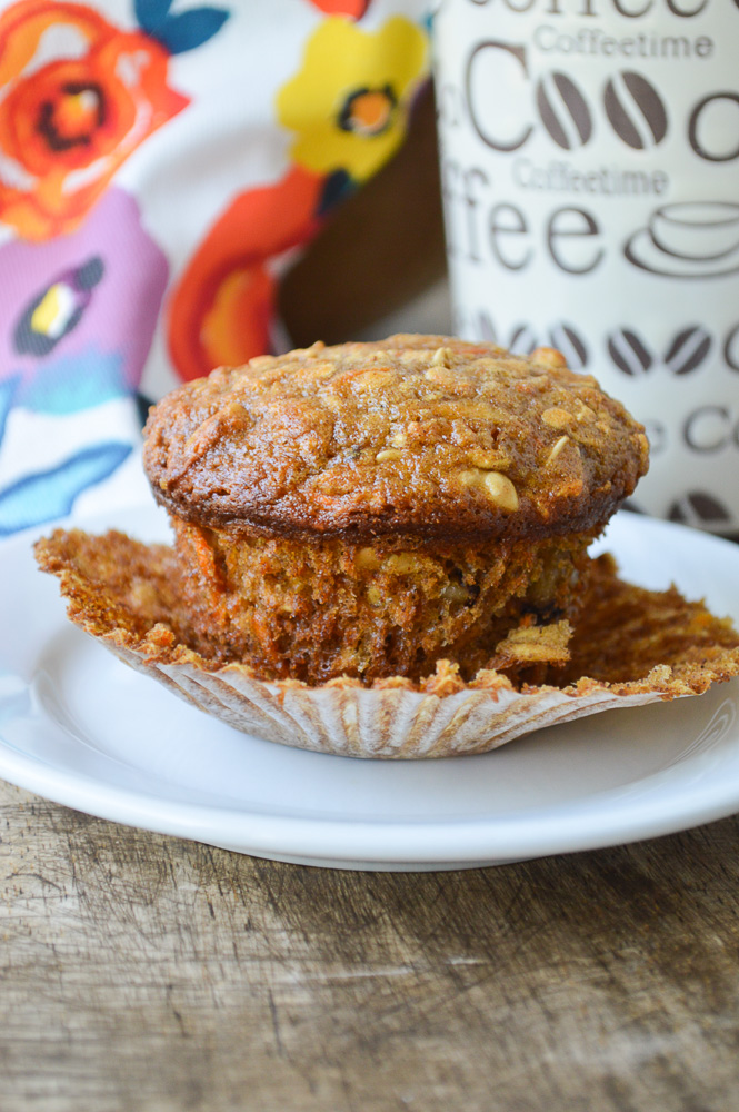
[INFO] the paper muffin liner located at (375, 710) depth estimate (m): 0.26
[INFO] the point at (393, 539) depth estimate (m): 0.27
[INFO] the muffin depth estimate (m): 0.26
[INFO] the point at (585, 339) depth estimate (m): 0.37
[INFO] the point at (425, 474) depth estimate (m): 0.27
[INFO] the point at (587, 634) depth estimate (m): 0.31
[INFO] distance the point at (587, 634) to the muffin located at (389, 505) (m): 0.06
